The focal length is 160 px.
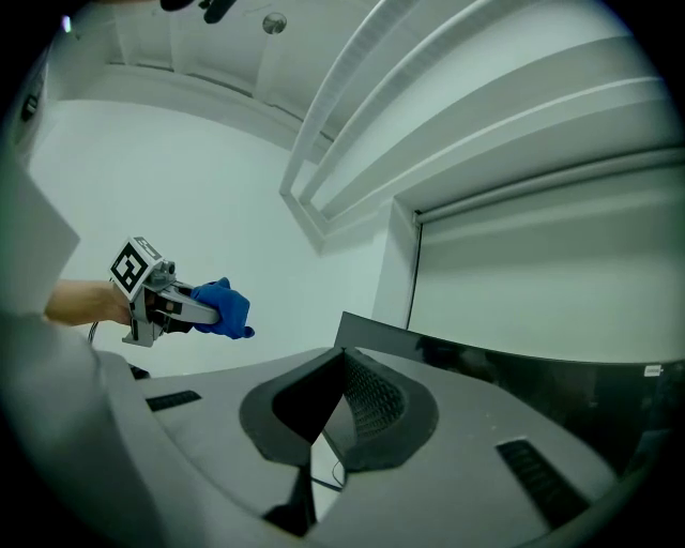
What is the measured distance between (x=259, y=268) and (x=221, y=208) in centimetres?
55.1

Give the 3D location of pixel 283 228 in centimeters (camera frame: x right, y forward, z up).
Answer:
(-50.4, 128.1, 34.1)

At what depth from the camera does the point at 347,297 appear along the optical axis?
865 millimetres

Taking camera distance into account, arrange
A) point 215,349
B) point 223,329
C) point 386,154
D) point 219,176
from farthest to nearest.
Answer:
point 219,176 → point 215,349 → point 386,154 → point 223,329

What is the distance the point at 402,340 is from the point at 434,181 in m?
0.66

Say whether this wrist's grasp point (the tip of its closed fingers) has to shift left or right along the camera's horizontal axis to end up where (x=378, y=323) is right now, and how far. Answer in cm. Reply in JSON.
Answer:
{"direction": "right", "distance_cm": 8.6}

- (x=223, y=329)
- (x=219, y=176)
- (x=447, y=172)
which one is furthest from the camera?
(x=219, y=176)

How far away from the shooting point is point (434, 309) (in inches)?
24.67

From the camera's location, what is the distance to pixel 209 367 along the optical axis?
2.647 ft

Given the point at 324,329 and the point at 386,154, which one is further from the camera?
the point at 324,329

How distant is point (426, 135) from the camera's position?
553 mm

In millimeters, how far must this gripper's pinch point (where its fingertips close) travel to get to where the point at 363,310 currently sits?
599

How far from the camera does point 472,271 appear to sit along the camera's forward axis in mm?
528

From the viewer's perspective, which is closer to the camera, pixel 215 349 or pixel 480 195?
pixel 480 195

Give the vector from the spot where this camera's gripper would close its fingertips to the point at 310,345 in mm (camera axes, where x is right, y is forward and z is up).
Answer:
(-219, 944, -473)

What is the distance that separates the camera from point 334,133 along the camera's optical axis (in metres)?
1.73

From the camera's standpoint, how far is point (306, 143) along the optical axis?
0.78 metres

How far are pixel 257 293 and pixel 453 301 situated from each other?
119.4 cm

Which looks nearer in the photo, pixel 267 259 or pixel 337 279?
pixel 337 279

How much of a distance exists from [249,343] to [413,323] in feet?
3.54

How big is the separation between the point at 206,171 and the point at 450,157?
5.283 ft

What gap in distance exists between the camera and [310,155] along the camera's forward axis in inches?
62.09

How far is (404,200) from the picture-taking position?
2.519ft

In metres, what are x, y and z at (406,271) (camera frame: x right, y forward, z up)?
(0.305, 0.759, -0.010)

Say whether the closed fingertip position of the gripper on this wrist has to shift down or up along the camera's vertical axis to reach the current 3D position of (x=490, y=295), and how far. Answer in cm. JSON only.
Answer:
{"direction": "down", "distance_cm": 4.0}

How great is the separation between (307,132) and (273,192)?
0.70 meters

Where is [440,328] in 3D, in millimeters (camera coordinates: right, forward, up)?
(390, 575, -237)
